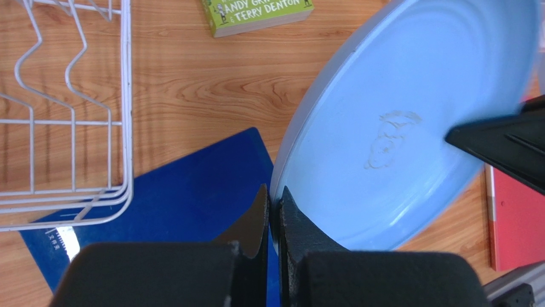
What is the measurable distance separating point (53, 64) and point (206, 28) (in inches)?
6.28

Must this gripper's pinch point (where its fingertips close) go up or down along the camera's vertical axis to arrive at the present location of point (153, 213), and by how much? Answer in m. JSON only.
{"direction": "down", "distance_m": 0.041}

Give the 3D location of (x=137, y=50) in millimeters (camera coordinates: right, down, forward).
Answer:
(-150, -114, 295)

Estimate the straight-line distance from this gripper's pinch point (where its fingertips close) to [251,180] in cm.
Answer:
18.6

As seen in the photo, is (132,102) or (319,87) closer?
(319,87)

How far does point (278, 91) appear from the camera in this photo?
1.160ft

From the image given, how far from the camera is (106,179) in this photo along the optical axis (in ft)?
0.916

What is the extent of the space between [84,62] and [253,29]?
0.615 ft

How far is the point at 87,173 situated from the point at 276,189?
0.244m

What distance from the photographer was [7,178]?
0.251 meters

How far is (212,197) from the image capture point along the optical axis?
1.028 ft

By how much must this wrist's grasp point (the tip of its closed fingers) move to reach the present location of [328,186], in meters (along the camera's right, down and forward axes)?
(0.033, -0.001, 0.019)

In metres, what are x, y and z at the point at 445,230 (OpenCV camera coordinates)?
(0.277, 0.121, 0.449)

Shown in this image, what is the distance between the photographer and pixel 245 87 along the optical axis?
0.337m

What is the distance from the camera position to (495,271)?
0.490m

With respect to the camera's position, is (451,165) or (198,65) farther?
(198,65)

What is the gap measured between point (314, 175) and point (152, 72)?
9.34 inches

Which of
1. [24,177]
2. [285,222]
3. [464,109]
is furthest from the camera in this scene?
[24,177]

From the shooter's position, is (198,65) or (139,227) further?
(198,65)

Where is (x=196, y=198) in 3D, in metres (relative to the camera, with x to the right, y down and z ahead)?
(-0.089, 0.047, 0.307)

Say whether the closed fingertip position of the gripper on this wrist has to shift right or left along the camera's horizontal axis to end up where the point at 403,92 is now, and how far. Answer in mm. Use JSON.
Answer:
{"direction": "right", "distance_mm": 72}

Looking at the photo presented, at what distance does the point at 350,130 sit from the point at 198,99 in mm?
217

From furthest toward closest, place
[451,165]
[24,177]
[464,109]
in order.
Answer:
[24,177]
[451,165]
[464,109]

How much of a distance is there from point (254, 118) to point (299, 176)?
207 millimetres

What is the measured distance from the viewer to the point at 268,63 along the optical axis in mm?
350

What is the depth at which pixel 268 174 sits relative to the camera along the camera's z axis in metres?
0.340

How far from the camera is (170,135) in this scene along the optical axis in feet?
0.996
